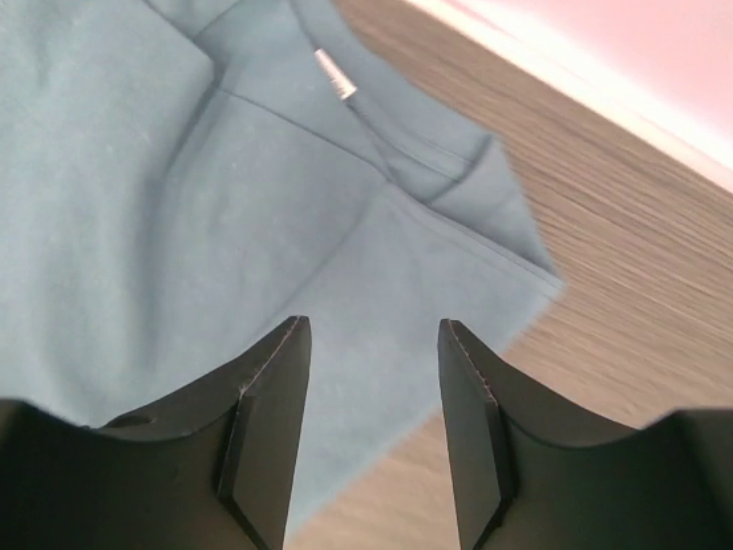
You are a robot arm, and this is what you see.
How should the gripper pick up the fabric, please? Pinch a raised fold and lift gently.
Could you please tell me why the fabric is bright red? It isn't red; it's greyish blue.
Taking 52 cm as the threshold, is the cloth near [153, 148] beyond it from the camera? no
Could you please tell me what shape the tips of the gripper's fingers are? Tapered, narrowing toward the top
